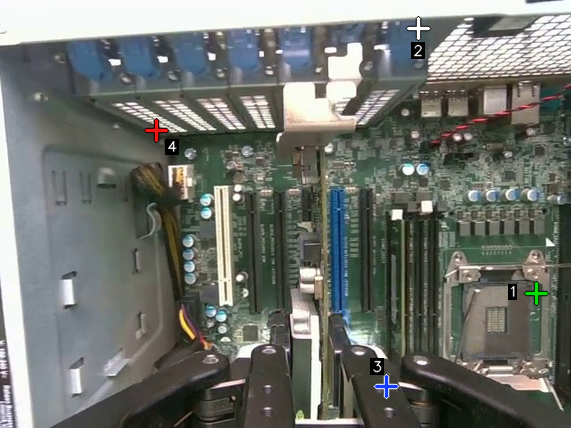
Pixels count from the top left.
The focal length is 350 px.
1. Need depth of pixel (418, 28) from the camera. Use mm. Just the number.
127
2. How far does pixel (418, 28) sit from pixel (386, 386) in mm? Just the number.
121
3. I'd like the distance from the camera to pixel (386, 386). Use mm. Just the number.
86
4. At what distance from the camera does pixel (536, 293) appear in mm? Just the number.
254
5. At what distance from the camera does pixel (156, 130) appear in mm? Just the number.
226
